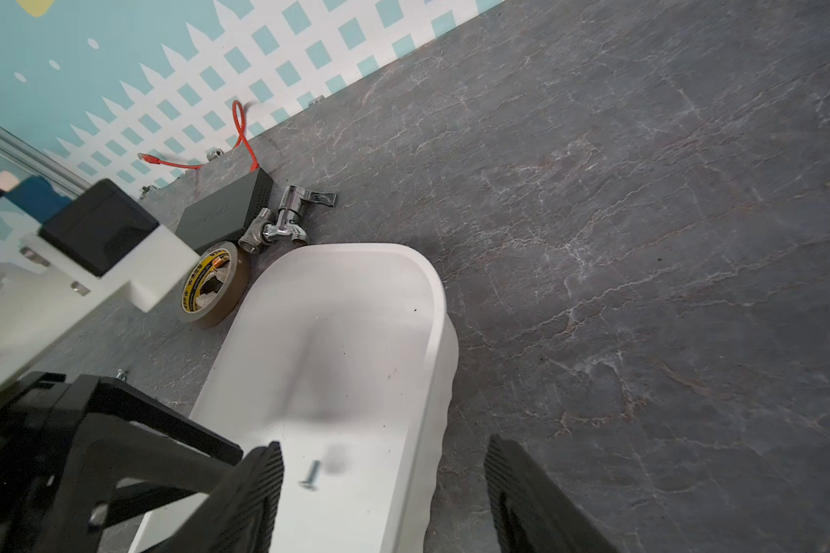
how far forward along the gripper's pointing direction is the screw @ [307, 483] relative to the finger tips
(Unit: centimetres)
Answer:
8.3 cm
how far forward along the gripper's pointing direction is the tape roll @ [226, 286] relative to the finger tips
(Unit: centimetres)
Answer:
26.0 cm
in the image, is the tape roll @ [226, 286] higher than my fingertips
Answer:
Yes
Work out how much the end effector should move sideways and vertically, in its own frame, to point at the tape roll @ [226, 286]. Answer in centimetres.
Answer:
17.7 cm left / 7.7 cm down
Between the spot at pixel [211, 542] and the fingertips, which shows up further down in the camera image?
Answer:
The spot at pixel [211, 542]
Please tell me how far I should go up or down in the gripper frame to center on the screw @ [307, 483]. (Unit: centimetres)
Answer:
13.0 cm down
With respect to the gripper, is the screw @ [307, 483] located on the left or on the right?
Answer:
Left
